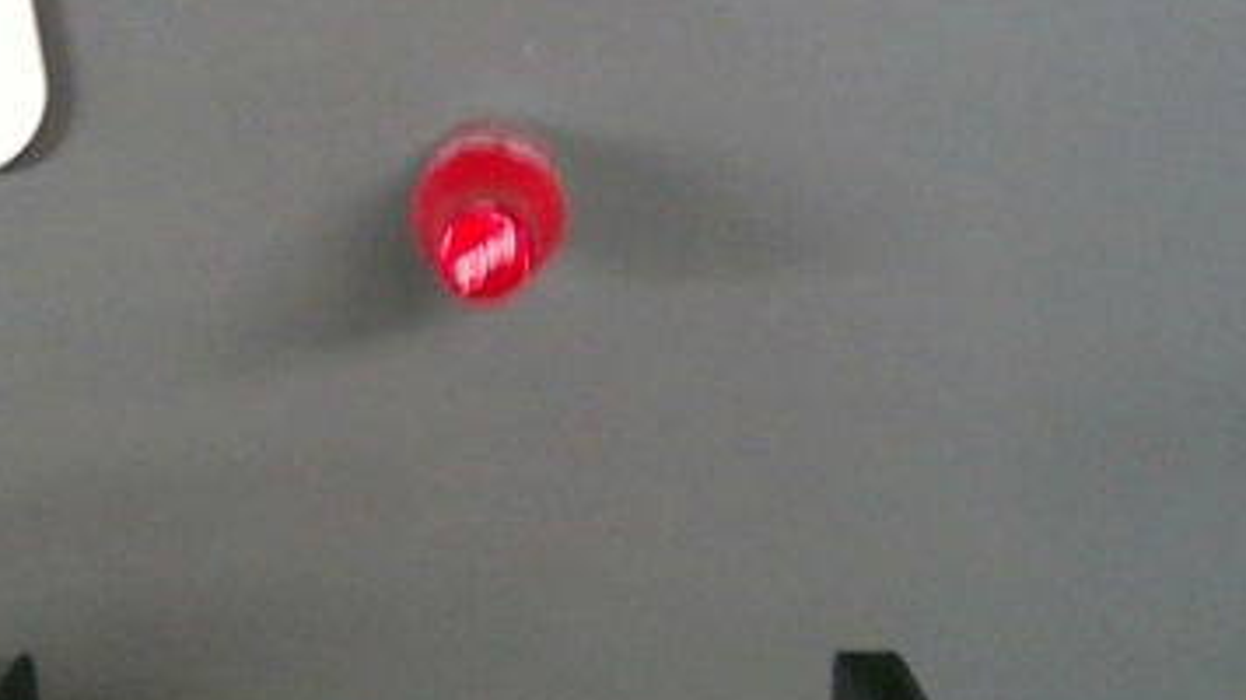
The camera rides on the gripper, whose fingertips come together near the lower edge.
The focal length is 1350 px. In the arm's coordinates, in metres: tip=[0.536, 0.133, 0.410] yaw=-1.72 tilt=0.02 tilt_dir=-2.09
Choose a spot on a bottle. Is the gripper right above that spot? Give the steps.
Bottle: pixel (491, 215)
Spot straight below the gripper: (459, 296)
Error right in the picture ≈ 0.010 m
Error up in the picture ≈ 0.023 m
Picture right, in the arm's axes = (cos(yaw), sin(yaw)) = (cos(-1.72), sin(-1.72)) = (-0.149, -0.989)
Picture up, in the arm's axes = (-sin(yaw), cos(yaw)) = (0.989, -0.149)
Move = error right · picture right + error up · picture up = 0.010 · (-0.149, -0.989) + 0.023 · (0.989, -0.149) = (0.021, -0.013) m
Target = tip + move = (0.536, 0.133) + (0.021, -0.013) = (0.557, 0.120) m
Distance to move = √(0.021² + (-0.013)²) = 0.025 m
Lined up (within 0.02 m)? 0.025 ≥ 0.02, so no
